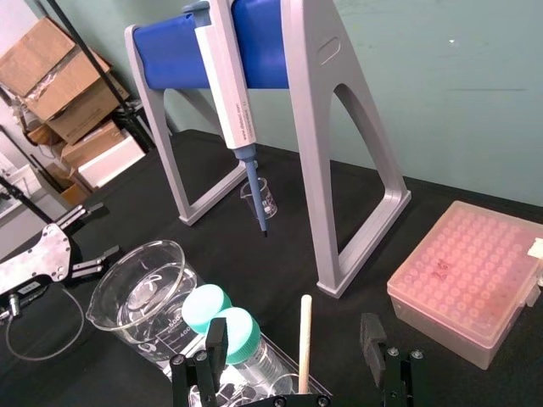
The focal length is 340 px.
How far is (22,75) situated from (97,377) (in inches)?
63.60

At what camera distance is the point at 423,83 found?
637 mm

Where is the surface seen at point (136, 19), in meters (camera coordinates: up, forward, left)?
(0.704, 1.225, 0.513)

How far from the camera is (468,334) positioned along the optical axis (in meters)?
0.236

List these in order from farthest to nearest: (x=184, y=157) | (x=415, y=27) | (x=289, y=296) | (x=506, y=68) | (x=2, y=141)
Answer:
(x=2, y=141), (x=184, y=157), (x=415, y=27), (x=506, y=68), (x=289, y=296)

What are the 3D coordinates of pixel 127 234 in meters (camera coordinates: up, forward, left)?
(-0.045, 0.592, 0.262)

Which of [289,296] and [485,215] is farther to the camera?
[289,296]

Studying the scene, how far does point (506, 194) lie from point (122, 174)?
84.7 cm

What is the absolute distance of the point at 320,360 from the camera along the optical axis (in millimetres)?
306

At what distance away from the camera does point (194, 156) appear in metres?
0.730

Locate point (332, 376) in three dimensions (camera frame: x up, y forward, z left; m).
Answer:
(-0.148, 0.292, -0.050)

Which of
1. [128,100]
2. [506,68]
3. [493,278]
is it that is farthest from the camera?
[128,100]

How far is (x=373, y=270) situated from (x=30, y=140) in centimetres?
242.4

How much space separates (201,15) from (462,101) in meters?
0.538

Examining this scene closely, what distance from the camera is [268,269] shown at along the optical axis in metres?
0.412

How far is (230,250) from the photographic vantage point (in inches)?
18.12

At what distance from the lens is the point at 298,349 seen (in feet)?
1.049

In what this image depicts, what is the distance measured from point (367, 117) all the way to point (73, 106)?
1712 mm

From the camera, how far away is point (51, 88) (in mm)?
1498

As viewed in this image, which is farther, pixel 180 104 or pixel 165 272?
pixel 180 104

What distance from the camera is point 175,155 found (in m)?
0.768

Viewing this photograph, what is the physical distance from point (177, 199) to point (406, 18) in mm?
499

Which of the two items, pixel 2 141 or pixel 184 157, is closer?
pixel 184 157
